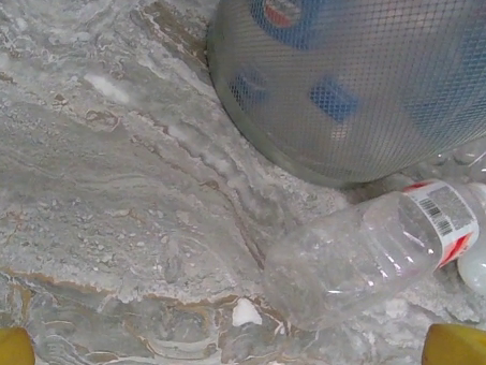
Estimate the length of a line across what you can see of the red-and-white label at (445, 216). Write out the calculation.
Physical size ≈ 5.6 cm
Opposite edges: (429, 182), (462, 252)
Apparent size = √((462 - 429)² + (252 - 182)²) = 77 px
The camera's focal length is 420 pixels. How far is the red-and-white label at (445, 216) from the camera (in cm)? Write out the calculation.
Distance = focal length · physical size / apparent size = 420 · 5.6 / 77 = 30.5 cm
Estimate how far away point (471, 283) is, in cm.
33.9
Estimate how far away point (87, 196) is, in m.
0.260
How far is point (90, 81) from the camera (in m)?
0.289
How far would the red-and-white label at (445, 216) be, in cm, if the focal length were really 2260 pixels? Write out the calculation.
Distance = focal length · physical size / apparent size = 2260 · 5.6 / 77 = 164.4 cm
